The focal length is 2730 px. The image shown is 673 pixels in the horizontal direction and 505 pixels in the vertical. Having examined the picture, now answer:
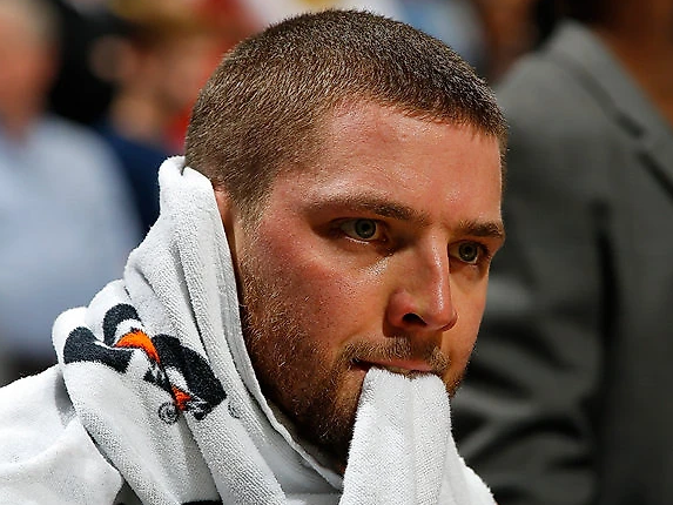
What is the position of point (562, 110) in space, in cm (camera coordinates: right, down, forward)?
(43, -27, 522)

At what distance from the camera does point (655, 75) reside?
5721 millimetres

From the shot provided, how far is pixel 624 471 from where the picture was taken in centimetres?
496

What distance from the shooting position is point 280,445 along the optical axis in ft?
9.93

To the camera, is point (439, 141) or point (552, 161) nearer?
point (439, 141)

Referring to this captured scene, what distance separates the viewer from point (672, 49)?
5.72 meters

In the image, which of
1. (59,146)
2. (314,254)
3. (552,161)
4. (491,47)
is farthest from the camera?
(491,47)

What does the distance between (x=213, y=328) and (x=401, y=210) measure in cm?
24

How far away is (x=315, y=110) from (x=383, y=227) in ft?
0.51

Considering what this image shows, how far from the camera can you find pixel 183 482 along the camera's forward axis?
2.96m

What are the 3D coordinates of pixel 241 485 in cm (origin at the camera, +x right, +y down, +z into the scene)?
(-10, 25, 293)

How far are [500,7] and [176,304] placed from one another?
902cm

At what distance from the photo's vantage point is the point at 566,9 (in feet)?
18.9

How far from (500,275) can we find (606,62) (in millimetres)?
615

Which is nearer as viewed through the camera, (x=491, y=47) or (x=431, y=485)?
(x=431, y=485)

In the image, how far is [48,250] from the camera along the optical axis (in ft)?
29.2

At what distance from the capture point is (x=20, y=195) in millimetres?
8915

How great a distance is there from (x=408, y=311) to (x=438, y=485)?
0.20 meters

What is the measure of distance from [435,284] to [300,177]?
0.19 meters

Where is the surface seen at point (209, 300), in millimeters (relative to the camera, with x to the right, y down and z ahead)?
(-141, 53, 3028)

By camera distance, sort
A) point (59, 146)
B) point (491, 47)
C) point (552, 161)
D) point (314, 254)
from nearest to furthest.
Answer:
1. point (314, 254)
2. point (552, 161)
3. point (59, 146)
4. point (491, 47)

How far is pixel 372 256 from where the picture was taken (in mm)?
3032

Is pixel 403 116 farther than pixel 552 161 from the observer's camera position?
No
